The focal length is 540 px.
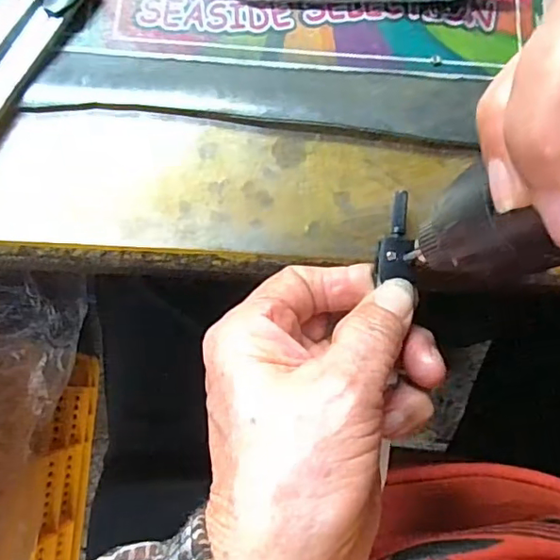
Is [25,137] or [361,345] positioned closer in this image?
[361,345]

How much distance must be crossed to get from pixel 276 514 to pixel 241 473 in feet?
0.050

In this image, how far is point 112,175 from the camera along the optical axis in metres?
0.209

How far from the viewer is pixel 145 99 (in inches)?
8.45

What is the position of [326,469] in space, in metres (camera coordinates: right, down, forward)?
(0.013, 0.053, 0.148)

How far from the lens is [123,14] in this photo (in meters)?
0.225

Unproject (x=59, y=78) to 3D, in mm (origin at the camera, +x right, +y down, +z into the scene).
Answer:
(-88, -80, 215)

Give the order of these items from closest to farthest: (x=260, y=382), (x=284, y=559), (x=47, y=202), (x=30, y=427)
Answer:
(x=284, y=559) < (x=260, y=382) < (x=47, y=202) < (x=30, y=427)

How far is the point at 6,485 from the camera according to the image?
1.667 ft

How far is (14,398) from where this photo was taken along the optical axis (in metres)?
0.534

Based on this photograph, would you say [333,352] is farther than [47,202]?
No

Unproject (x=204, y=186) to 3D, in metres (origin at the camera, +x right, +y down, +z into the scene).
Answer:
(-0.030, -0.037, 0.213)

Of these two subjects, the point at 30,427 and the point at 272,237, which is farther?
the point at 30,427

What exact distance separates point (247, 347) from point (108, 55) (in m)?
0.135

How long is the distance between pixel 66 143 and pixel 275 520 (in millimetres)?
160

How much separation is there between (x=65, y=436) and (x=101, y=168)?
1.914 feet

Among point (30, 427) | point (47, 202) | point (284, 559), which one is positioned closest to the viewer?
point (284, 559)

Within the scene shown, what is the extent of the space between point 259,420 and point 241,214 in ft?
0.289

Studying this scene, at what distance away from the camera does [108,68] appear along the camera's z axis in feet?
0.710

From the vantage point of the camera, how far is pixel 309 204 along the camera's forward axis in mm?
216

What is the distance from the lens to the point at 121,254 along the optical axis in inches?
8.26

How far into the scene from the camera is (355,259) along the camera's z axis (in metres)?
0.214
